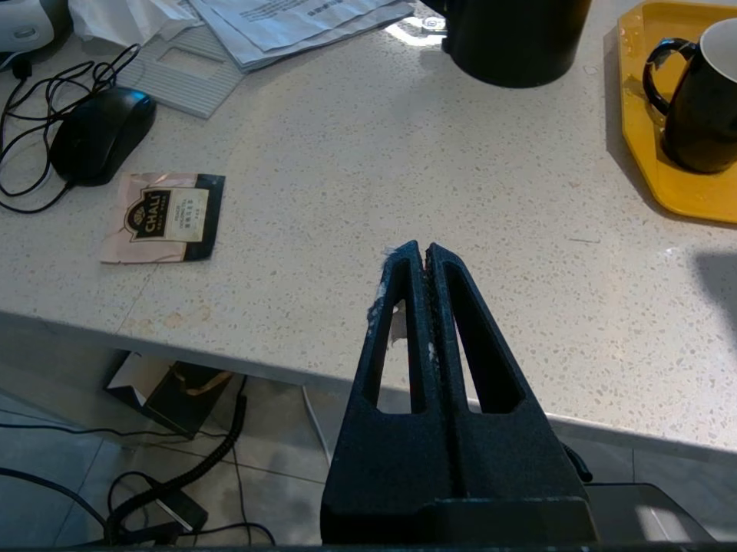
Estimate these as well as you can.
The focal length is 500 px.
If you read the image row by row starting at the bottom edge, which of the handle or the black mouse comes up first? The black mouse.
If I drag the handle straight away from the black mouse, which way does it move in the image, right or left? Right.
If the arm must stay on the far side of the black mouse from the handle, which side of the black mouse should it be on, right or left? Left.
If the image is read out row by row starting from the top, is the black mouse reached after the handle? Yes.
